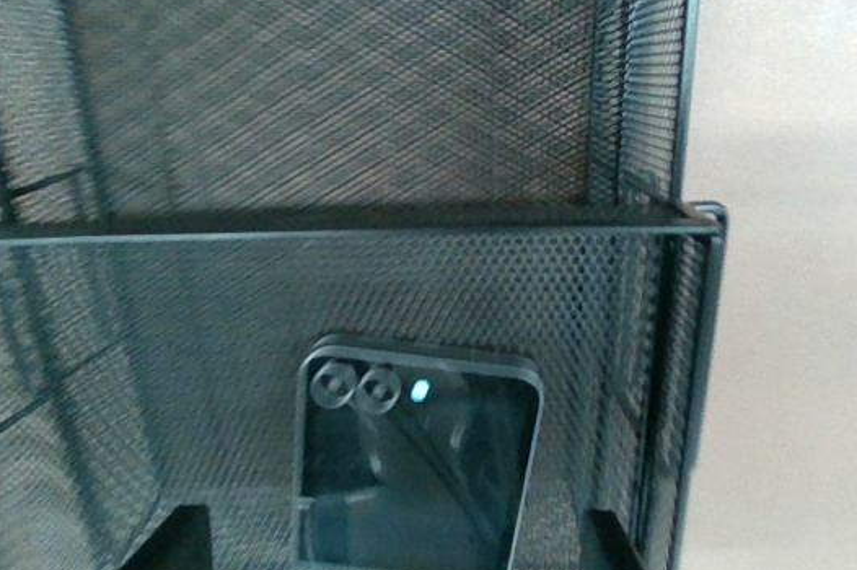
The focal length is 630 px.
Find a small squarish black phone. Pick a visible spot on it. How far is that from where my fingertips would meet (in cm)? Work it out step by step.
Where the fingertips would meet: pixel (402, 525), depth: about 16.4 cm
Small squarish black phone: pixel (416, 464), depth: about 19.3 cm
Forward = object depth - fingertip depth = 19.3 - 16.4 = 2.9 cm
Right of the fingertips: about 0.2 cm
Down from the fingertips: about -0.8 cm
Distance = sqrt(forward^2 + right^2 + down^2) = sqrt(2.9^2 + 0.2^2 + (-0.8)^2) = 3.0 cm
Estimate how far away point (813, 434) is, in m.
0.35
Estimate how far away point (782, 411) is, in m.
0.35
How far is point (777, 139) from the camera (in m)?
0.30
